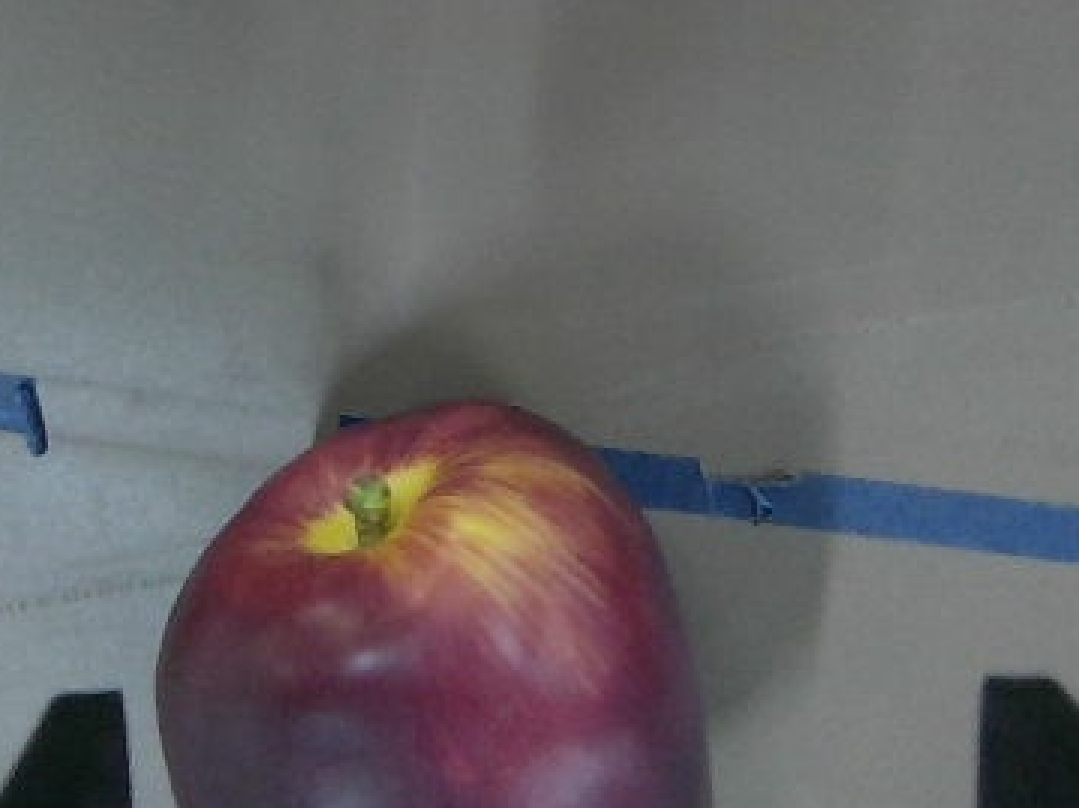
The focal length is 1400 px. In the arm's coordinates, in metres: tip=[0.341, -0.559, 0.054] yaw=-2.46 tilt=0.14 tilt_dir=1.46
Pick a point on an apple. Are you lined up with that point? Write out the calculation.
Apple: pixel (431, 710)
Spot straight below the gripper: (549, 667)
Error right in the image ≈ -0.014 m
Error up in the image ≈ -0.003 m
Image right, in the arm's axes = (cos(yaw), sin(yaw)) = (cos(-2.46), sin(-2.46)) = (-0.777, -0.630)
Image up, in the arm's axes = (-sin(yaw), cos(yaw)) = (0.630, -0.777)
Move = error right · image right + error up · image up = -0.014 · (-0.777, -0.630) + (-0.003) · (0.630, -0.777) = (0.009, 0.011) m
Goal = tip + move = (0.341, -0.559) + (0.009, 0.011) = (0.350, -0.548) m
Length of the move = √(0.009² + 0.011²) = 0.014 m
Lined up (within 0.02 m)? 0.014 < 0.02, so yes
